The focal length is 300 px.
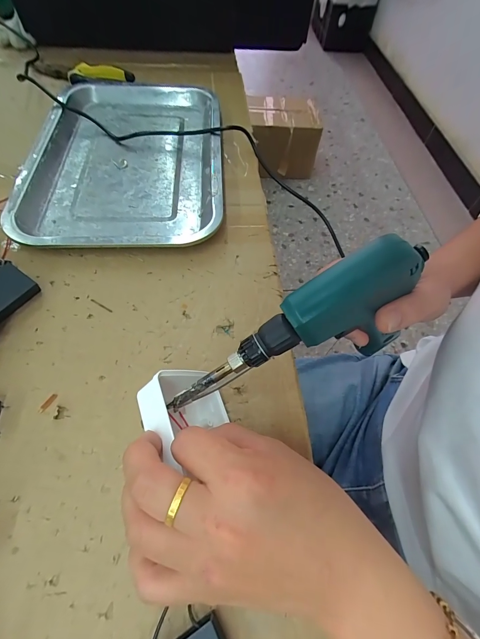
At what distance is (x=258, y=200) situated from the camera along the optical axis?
351 millimetres

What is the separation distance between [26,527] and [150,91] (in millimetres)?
521

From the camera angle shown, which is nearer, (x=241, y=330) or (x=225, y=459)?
(x=225, y=459)

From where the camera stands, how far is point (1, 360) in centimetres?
24.3

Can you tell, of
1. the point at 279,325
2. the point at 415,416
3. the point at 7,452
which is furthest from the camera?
the point at 415,416

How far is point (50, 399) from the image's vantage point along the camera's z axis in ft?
0.751

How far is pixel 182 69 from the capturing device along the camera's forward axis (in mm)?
525

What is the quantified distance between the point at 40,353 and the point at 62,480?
0.101 m

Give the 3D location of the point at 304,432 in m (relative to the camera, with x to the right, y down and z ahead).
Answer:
(0.048, 0.085, 0.224)

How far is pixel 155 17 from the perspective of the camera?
1.867ft

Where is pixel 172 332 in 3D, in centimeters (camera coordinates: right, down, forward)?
(-5.9, 1.1, 26.2)

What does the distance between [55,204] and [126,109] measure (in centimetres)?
20.5

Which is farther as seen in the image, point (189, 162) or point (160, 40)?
point (160, 40)

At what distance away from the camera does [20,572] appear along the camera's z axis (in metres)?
0.179

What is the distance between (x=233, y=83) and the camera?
511mm

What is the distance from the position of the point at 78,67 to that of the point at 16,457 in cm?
55.1

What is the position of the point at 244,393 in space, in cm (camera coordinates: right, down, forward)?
(0.4, 5.8, 23.7)

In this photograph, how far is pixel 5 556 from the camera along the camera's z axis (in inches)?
7.16

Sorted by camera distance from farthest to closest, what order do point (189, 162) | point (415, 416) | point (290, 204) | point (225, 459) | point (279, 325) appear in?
point (290, 204) → point (189, 162) → point (415, 416) → point (279, 325) → point (225, 459)

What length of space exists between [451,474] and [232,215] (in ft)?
0.979

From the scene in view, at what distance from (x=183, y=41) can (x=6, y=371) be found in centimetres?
73.7

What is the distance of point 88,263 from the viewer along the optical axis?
0.295 metres

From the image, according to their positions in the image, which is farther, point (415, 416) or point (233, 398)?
point (415, 416)
